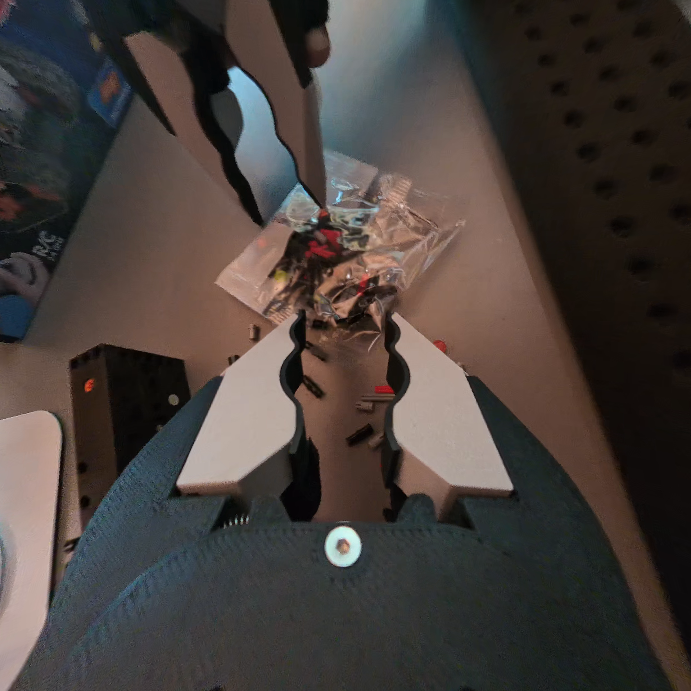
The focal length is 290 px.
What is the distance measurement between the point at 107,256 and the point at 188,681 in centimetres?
31.5

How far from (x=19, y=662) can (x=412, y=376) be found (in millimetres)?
321

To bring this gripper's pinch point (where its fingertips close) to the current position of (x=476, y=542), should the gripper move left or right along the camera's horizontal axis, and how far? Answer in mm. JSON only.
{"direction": "right", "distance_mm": 22}

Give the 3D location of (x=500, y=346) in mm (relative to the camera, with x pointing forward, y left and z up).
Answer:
(156, -84, 0)

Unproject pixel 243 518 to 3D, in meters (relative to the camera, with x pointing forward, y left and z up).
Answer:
(0.066, 0.023, -0.040)

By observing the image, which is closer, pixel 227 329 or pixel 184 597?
pixel 184 597

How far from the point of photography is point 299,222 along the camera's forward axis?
19.6cm

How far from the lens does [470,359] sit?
159 mm

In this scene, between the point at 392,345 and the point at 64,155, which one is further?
the point at 64,155

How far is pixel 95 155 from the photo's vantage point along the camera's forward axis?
27.7 cm

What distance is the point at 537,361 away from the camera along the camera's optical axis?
0.491 ft

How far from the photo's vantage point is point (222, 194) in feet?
0.770

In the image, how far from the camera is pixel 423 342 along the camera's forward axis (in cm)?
10.9

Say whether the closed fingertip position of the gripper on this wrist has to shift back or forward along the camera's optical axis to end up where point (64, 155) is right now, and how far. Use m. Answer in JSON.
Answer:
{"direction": "forward", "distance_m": 0.103}

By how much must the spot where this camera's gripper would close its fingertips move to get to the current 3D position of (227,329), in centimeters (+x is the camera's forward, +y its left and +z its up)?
(5.4, 8.4, -0.4)

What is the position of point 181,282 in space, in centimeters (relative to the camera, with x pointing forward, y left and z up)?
(22.7, 12.8, 4.9)

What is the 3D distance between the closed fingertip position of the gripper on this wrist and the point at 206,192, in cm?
18.3

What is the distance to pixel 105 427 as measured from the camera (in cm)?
14.5

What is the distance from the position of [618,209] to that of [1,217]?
0.412 metres

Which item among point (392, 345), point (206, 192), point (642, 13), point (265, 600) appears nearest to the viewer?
point (265, 600)

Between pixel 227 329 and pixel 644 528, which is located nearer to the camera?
pixel 644 528

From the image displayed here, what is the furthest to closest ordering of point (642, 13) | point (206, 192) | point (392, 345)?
point (206, 192), point (642, 13), point (392, 345)

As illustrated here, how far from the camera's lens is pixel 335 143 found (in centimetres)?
21.5

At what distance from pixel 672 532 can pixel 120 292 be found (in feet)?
1.185

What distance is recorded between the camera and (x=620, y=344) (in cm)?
12.8

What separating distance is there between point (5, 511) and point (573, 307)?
0.404 meters

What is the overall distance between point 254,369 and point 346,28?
0.997ft
